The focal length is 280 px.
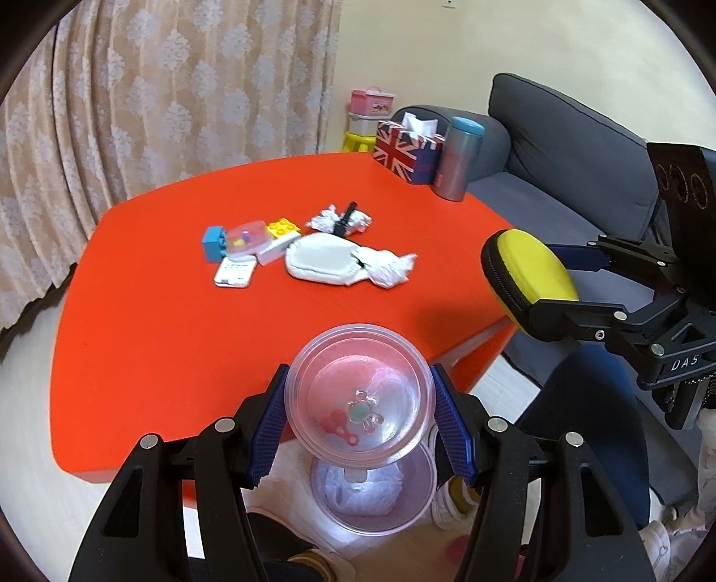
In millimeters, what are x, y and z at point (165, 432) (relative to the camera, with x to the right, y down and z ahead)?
(-153, 101, 158)

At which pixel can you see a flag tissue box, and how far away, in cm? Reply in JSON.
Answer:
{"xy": [410, 149], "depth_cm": 46.2}

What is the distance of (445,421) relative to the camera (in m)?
0.090

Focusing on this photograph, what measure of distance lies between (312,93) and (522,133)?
100.4 cm

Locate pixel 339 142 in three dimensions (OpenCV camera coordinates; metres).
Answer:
(-0.133, -0.986, 1.479)

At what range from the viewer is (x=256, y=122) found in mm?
1014

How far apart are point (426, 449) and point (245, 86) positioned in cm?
137.7

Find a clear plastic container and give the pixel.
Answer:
[360, 395]

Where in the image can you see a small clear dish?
(246,235)

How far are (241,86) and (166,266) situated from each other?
3.428 ft

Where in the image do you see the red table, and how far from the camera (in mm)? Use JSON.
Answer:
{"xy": [156, 323], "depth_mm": 222}

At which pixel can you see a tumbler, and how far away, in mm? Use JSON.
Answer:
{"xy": [456, 159], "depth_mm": 420}

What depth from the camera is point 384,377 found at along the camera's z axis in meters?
0.115

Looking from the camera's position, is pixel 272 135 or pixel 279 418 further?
pixel 272 135

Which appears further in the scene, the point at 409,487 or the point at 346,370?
the point at 409,487

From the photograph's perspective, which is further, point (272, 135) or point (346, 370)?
point (272, 135)

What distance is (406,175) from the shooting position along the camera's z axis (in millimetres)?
500

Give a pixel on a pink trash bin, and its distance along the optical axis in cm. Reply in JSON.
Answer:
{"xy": [373, 497], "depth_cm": 47.1}

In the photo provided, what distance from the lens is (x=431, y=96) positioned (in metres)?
1.245

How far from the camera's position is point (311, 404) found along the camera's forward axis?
0.342ft

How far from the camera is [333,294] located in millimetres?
279

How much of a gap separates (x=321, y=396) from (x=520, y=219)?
0.668 meters

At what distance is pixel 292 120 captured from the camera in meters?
1.130
